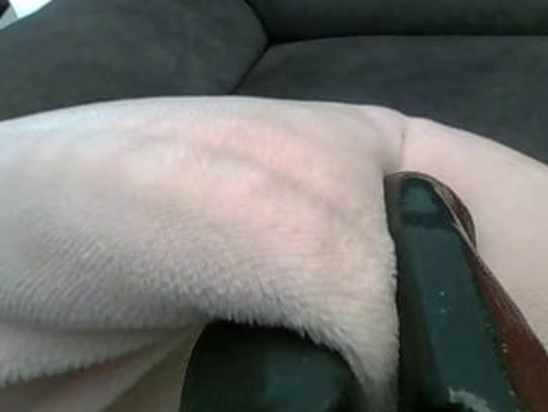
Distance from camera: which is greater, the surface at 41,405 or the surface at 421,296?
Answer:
The surface at 41,405 sits farther back.
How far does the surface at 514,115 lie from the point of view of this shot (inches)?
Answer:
24.8 in.
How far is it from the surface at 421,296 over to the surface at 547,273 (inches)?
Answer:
Estimated: 1.6 in.
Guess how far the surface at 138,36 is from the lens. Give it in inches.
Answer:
27.9 in or so.
